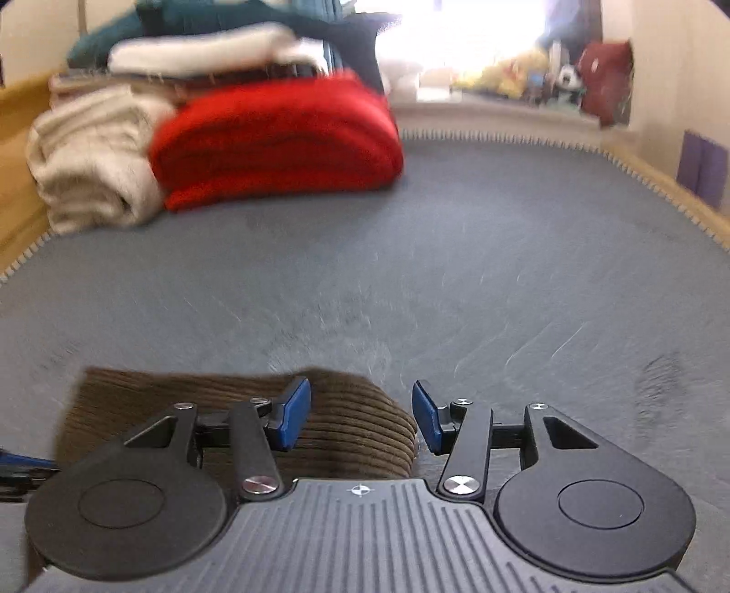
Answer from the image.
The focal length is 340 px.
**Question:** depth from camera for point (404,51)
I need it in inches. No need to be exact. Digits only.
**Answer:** 38

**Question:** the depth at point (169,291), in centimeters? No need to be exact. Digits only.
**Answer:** 49

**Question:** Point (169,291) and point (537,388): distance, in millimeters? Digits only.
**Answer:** 541

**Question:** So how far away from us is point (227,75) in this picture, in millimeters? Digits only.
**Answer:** 587

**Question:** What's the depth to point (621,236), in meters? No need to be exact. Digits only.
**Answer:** 0.52

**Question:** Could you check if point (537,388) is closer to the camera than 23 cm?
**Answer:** no

